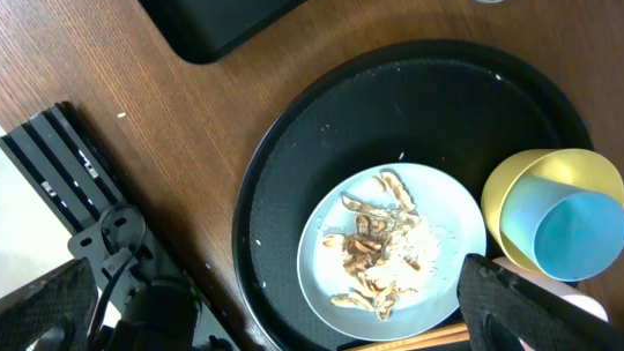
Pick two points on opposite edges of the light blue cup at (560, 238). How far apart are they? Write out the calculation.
Actual size ≈ 7.6 cm
Edge pixels: (550, 276), (574, 187)
Size in the image = √((574 − 550)² + (276 − 187)²) = 92 px
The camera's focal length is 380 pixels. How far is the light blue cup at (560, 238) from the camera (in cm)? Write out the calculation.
Depth = focal length × actual size ÷ size in the image = 380 × 7.6 ÷ 92 = 31.4 cm
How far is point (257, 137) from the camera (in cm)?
34.6
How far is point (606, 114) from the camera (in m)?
0.38
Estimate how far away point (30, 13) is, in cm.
30.6
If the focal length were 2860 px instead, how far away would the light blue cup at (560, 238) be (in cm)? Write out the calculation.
Depth = focal length × actual size ÷ size in the image = 2860 × 7.6 ÷ 92 = 236.3 cm
